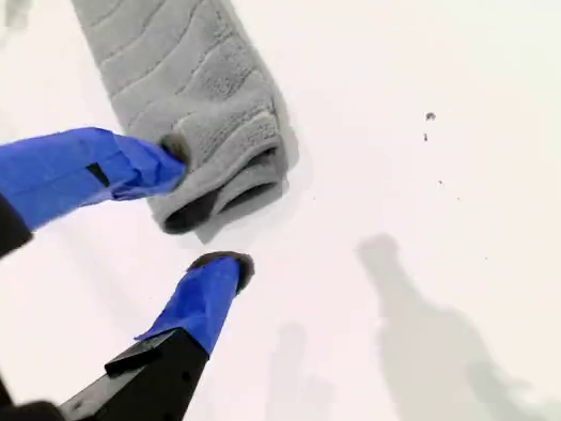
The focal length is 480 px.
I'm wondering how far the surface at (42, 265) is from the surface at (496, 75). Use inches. 13 inches
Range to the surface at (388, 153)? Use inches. 8 inches
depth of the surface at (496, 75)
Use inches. 7 inches
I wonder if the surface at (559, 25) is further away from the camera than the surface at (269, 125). no
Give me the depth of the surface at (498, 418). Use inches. 8 inches
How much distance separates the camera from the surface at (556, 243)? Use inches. 7 inches
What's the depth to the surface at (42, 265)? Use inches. 15 inches
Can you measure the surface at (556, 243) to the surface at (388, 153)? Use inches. 3 inches
